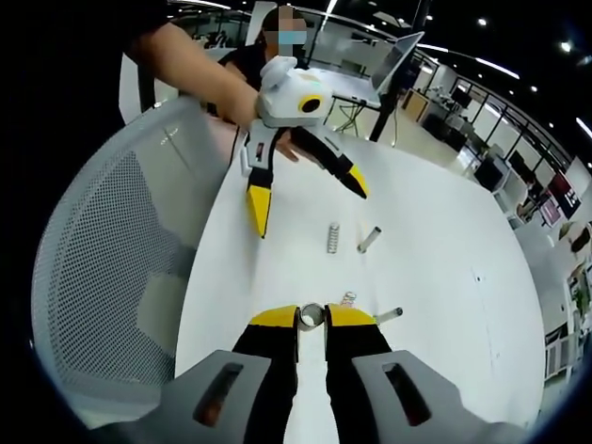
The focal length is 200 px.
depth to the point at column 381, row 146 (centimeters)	59
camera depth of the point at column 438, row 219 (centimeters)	41
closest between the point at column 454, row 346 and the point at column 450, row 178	point at column 454, row 346
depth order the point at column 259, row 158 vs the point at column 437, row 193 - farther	point at column 437, row 193
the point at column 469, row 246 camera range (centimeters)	38
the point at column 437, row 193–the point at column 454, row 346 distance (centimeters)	44
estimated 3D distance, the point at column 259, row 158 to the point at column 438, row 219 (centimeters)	45
